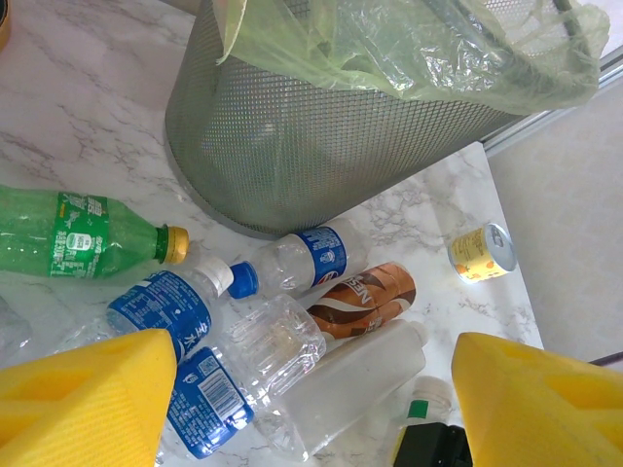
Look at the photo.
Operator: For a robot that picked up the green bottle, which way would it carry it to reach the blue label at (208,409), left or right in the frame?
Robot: right
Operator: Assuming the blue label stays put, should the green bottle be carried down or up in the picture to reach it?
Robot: down
